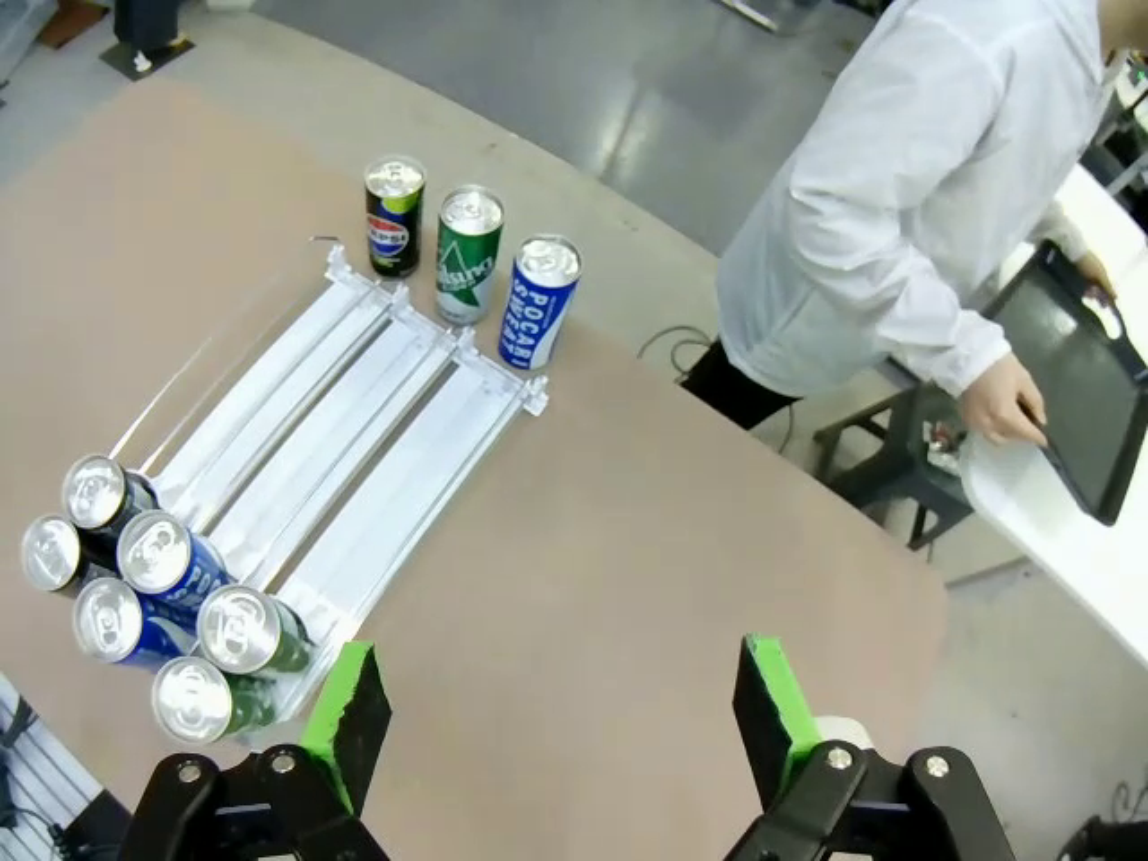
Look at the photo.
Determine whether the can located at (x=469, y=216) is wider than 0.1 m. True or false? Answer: false
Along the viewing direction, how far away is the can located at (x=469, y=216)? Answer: about 48.0 cm
